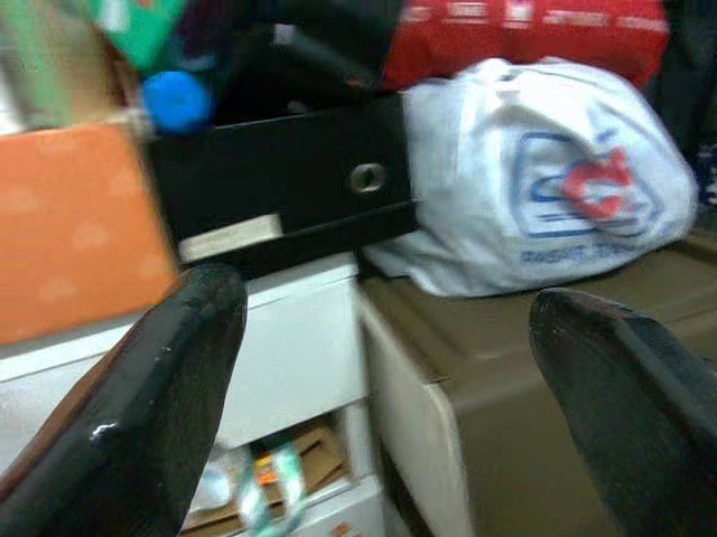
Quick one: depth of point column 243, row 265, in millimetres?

363

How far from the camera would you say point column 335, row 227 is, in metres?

0.384

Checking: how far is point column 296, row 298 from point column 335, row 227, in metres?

0.079

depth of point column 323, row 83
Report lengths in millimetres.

318

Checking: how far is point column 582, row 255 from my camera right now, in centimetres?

43.6

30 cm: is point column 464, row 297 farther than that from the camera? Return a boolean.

true

